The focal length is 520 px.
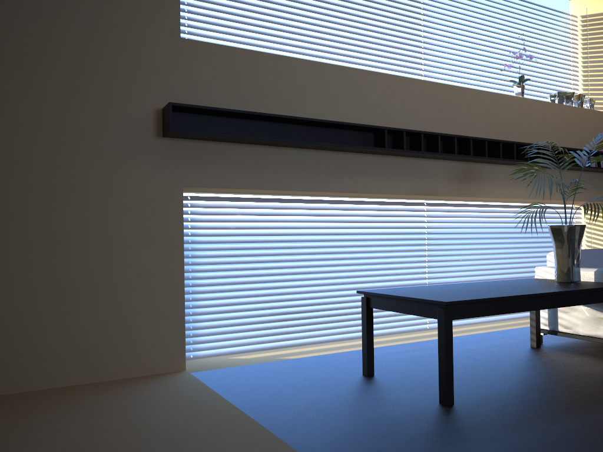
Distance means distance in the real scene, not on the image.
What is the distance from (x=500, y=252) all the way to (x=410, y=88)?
2.33m

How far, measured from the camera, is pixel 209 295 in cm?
445

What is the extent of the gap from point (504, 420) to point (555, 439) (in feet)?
0.99

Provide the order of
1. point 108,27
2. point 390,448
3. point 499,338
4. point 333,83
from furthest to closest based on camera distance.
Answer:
point 499,338 → point 333,83 → point 108,27 → point 390,448

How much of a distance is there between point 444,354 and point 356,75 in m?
2.80

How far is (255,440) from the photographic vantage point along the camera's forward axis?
253 cm

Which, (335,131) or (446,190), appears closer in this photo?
(335,131)

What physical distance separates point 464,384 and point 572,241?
152 centimetres

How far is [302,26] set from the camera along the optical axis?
4904 millimetres

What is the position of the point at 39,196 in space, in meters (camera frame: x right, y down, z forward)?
(-1.76, -0.29, 3.51)

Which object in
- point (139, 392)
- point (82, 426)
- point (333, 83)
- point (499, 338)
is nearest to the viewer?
point (82, 426)

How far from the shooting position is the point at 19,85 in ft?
11.3

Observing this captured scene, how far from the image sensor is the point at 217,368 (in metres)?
4.02

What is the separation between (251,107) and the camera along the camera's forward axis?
4.25 metres

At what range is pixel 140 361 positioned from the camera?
3.81 m

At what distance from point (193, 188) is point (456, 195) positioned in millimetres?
2715

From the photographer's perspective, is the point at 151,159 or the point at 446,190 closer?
the point at 151,159

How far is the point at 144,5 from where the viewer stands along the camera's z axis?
385 centimetres

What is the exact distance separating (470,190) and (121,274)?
3.56 metres

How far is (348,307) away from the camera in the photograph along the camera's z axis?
509cm

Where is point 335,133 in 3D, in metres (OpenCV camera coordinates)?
(0.30, -0.94, 4.61)

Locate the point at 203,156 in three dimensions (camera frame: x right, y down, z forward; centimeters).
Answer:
(-76, -64, 406)

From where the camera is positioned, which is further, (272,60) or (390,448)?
(272,60)
